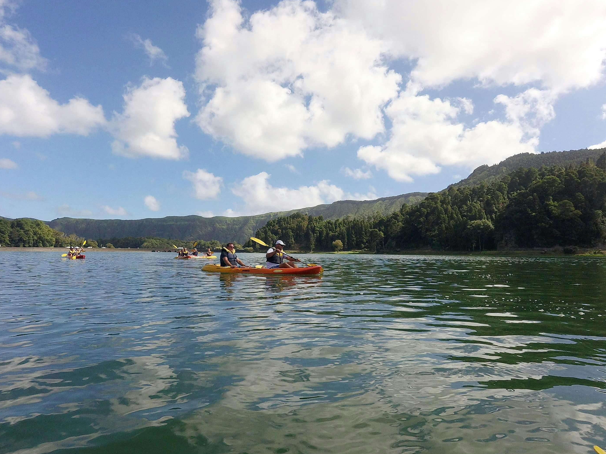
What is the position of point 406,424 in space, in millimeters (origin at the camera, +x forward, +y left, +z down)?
(4509, -1347, 2582)

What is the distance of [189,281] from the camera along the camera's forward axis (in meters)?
24.3

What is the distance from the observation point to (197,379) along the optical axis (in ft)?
20.0

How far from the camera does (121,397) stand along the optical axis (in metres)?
5.43

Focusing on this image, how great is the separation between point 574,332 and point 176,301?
1412 cm

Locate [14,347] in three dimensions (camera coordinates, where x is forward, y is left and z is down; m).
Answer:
(8.15, 6.69, 2.83)

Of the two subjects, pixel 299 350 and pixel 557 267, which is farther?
pixel 557 267

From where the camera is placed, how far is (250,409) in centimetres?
494

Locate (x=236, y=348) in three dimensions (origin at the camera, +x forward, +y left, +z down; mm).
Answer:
(7916, 1522, 2790)

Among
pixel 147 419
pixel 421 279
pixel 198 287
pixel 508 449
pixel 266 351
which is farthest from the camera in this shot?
pixel 421 279

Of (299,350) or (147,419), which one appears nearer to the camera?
(147,419)

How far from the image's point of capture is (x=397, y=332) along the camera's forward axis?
31.1 ft

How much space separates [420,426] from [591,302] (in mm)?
14809

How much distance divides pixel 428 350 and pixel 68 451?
6.66 meters

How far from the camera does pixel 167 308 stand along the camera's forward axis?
44.4ft

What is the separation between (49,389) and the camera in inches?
226

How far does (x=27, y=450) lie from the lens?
403cm

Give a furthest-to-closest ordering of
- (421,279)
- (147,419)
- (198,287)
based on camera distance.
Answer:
(421,279)
(198,287)
(147,419)

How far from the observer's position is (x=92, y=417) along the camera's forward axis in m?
4.77

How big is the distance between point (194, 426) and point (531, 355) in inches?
274

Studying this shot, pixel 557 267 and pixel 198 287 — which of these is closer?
pixel 198 287

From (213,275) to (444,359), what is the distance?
2391cm

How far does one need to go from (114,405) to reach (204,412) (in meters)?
1.46
